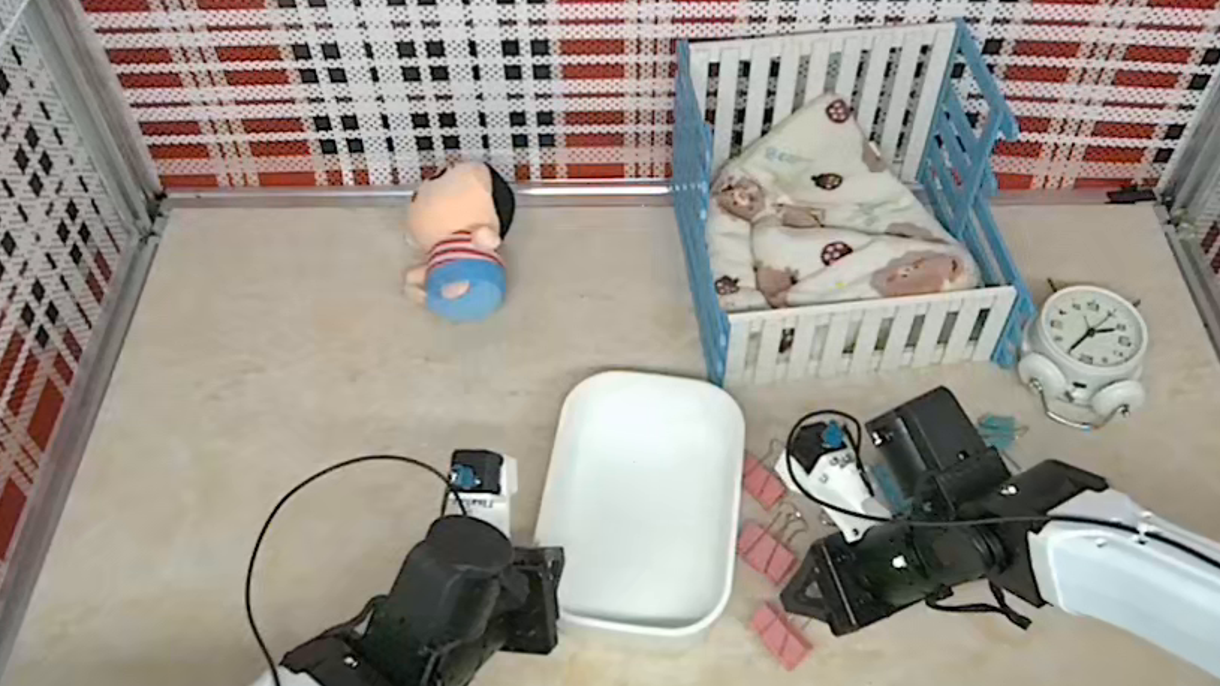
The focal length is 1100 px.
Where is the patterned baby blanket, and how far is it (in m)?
(809, 213), 1.192 m
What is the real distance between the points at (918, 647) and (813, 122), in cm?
52.9
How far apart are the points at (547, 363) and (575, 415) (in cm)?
11.8
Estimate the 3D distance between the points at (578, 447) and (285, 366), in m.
0.319
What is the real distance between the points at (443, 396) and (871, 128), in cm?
53.9
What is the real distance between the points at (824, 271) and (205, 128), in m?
0.701
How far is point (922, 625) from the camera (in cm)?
92.3
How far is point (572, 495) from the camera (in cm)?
98.5
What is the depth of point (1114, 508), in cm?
61.3
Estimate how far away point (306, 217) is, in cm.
123.1
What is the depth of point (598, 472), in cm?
100.2
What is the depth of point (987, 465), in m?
0.713
